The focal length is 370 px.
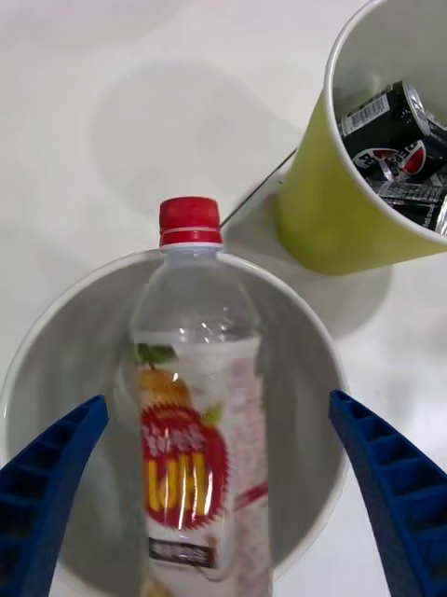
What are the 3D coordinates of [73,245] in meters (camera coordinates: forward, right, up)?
(0.441, -0.180, 0.066)

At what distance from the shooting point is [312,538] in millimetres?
215

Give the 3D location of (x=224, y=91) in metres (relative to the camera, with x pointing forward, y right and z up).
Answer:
(0.495, 0.004, 0.284)

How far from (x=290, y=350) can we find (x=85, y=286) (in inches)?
6.09

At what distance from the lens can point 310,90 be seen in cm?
51.0

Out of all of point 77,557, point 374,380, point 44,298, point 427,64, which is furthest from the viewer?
point 374,380

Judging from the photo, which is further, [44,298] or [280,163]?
[280,163]

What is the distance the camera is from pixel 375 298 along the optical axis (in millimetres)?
480

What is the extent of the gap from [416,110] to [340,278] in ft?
0.707

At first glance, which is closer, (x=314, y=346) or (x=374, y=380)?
(x=314, y=346)

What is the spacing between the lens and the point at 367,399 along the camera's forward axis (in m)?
0.460

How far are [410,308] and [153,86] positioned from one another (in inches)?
17.78

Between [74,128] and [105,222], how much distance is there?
0.131 m

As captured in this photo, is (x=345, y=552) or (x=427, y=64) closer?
(x=427, y=64)

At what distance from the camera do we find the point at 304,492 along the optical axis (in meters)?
0.241

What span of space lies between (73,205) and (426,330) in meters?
0.482

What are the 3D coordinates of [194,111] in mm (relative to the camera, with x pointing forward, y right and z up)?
(486, -37, 252)

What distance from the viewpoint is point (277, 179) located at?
48.5 centimetres

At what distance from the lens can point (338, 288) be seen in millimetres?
476

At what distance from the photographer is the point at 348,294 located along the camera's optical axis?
0.477 meters

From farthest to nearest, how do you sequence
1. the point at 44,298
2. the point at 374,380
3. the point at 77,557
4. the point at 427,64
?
the point at 374,380 > the point at 44,298 > the point at 427,64 > the point at 77,557

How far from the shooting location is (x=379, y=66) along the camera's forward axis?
1.058 ft

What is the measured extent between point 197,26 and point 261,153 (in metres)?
0.204
